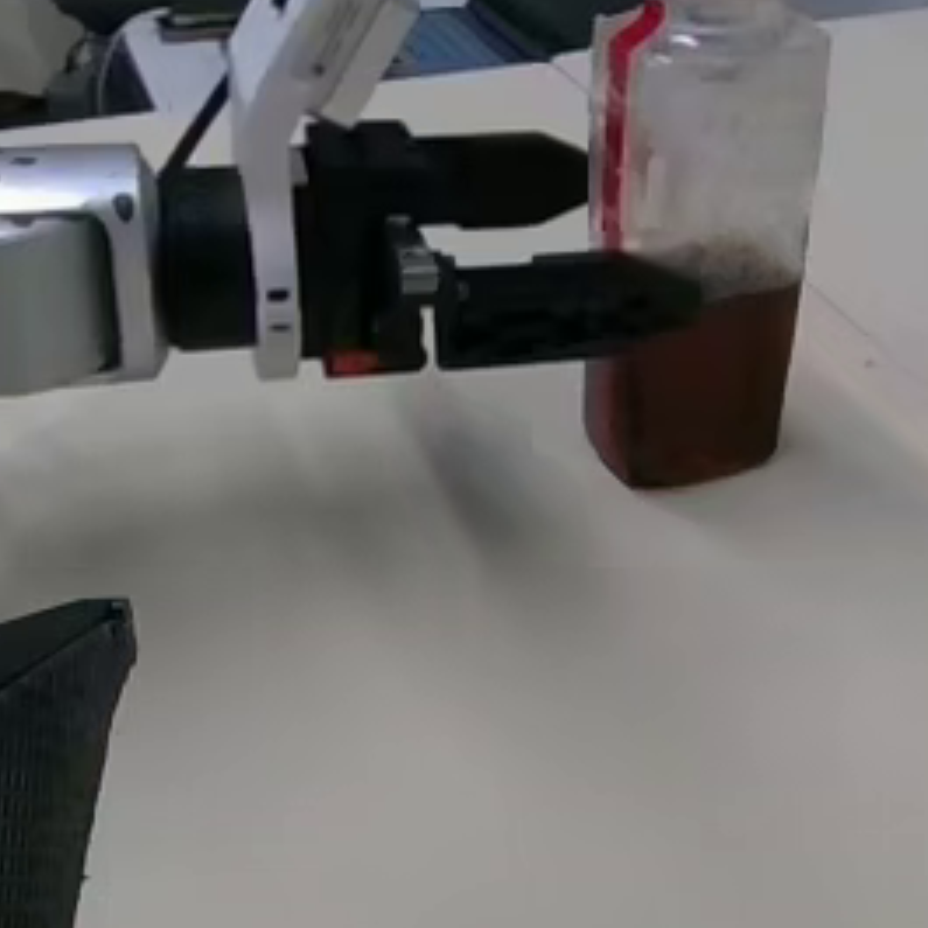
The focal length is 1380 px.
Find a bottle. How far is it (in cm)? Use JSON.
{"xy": [712, 71], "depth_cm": 31.8}
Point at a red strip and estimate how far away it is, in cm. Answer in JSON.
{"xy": [642, 22], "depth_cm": 32.3}
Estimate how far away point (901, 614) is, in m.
0.353
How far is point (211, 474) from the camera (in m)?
0.400
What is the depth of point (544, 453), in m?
0.407
